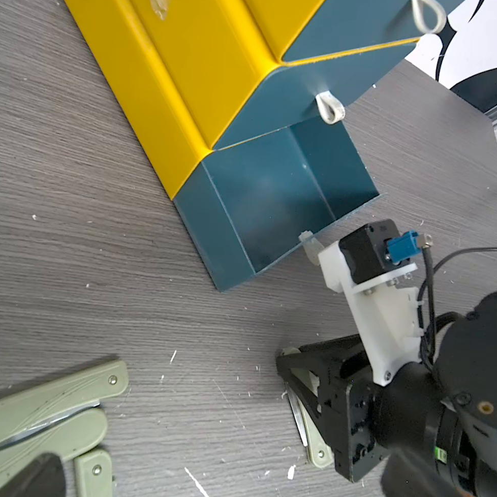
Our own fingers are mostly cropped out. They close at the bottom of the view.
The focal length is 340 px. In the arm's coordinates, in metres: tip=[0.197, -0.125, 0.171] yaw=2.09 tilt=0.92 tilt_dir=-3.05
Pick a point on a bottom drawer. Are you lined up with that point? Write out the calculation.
Bottom drawer: at (275, 186)
Where the gripper would land if lowered straight down: (106, 437)
Offset right in the image ≈ 0.149 m
Offset up in the image ≈ 0.224 m
Image right, in the arm's axes = (cos(yaw), sin(yaw)) = (cos(2.09), sin(2.09)) = (-0.496, 0.868)
Image up, in the arm's axes = (-sin(yaw), cos(yaw)) = (-0.868, -0.496)
Move = offset right × image right + offset up × image up = 0.149 × (-0.496, 0.868) + 0.224 × (-0.868, -0.496) = (-0.268, 0.018) m
Target = tip + move = (0.197, -0.125) + (-0.268, 0.018) = (-0.071, -0.107) m
Distance to move = √((-0.268)² + 0.018²) = 0.269 m
Lined up (within 0.02 m)? 0.269 ≥ 0.02, so no
